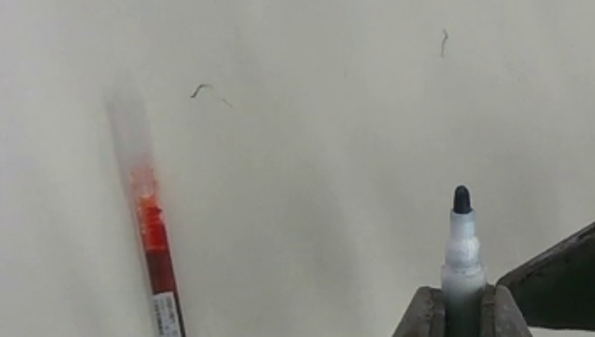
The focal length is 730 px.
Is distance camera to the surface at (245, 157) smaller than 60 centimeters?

yes

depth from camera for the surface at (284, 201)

0.343 meters

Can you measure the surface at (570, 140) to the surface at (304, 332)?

0.195 meters

